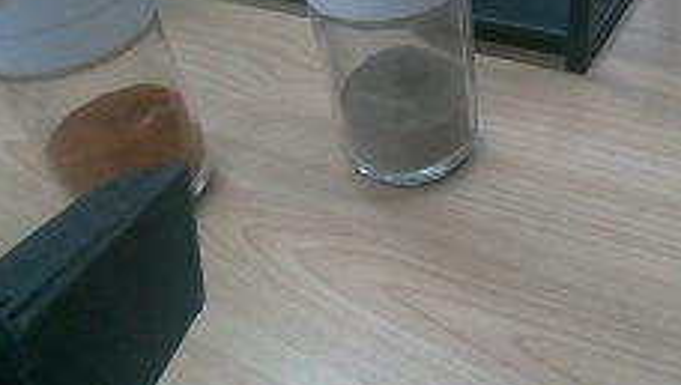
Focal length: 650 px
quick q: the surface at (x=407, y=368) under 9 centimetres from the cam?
No.
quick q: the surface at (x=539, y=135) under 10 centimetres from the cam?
No.
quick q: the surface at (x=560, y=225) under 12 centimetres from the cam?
No.
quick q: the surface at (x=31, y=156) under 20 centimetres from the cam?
No.
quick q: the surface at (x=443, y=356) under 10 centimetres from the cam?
No.
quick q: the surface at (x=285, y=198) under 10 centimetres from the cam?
No.
